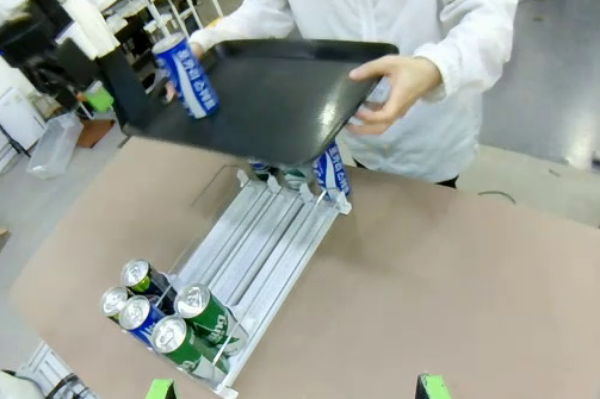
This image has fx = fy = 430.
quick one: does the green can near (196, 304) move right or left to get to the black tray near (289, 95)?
right

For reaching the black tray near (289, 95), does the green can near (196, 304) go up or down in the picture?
up

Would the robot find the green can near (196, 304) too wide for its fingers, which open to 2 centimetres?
yes

